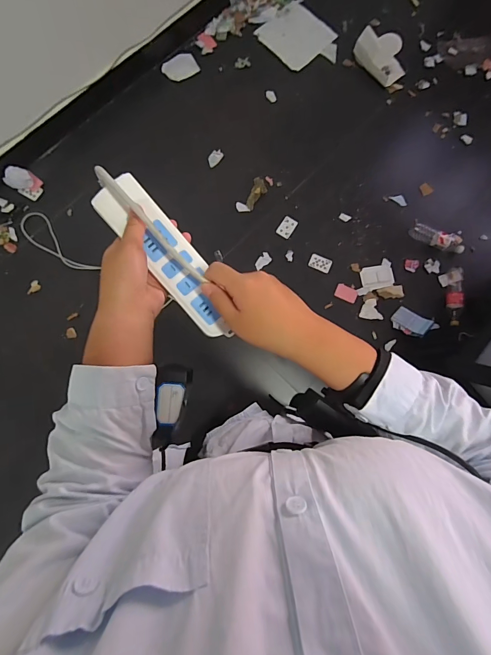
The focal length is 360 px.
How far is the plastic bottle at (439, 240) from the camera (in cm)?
142.9
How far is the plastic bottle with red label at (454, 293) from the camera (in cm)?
140.1
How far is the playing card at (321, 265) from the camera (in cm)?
142.8
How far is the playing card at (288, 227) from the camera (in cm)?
144.0
